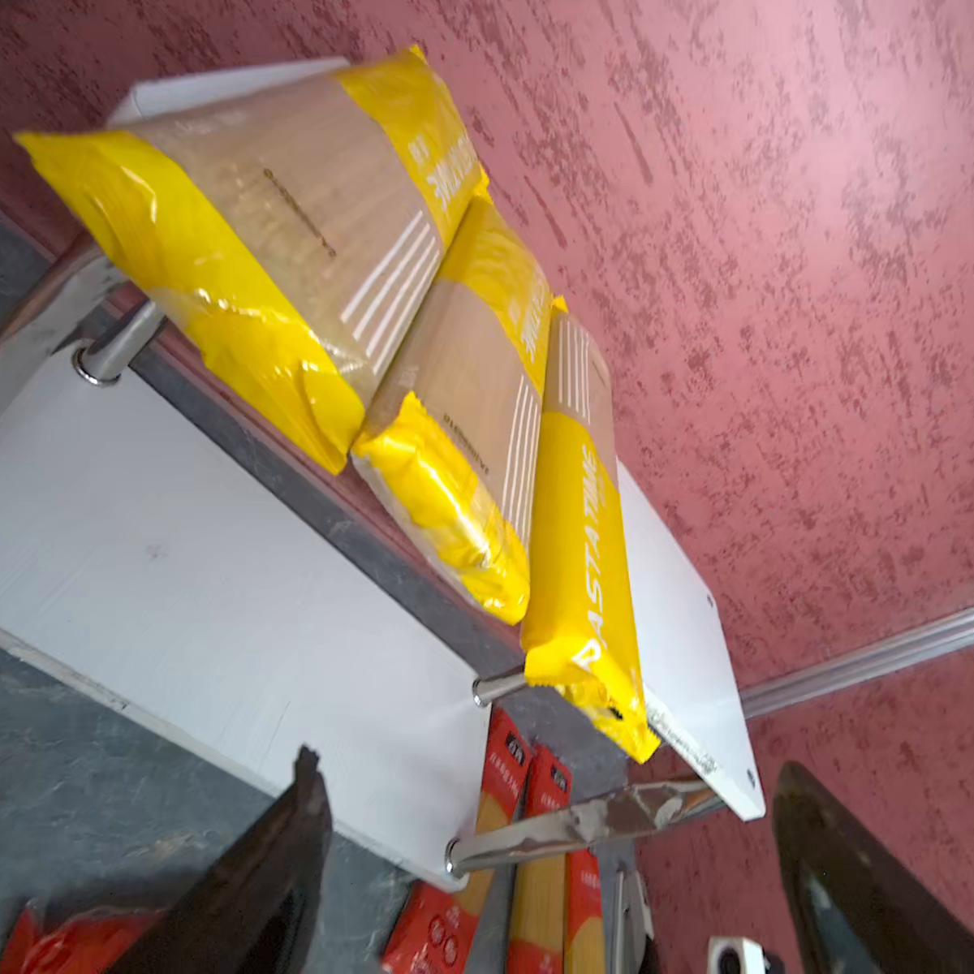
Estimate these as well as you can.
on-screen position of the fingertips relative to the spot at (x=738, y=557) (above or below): below
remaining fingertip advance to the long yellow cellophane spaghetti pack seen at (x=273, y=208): 10 cm
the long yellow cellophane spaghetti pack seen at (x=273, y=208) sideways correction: left 7 cm
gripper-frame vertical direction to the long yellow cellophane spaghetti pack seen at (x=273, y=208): up
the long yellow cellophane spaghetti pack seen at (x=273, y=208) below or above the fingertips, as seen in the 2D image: above
